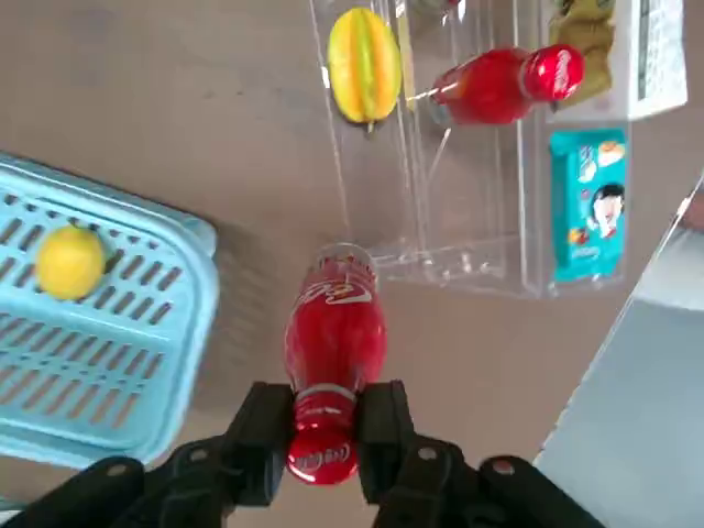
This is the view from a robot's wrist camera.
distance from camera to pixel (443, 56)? 46.0 cm
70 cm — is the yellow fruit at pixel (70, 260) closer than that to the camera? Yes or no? yes
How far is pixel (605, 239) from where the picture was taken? 33.5 cm
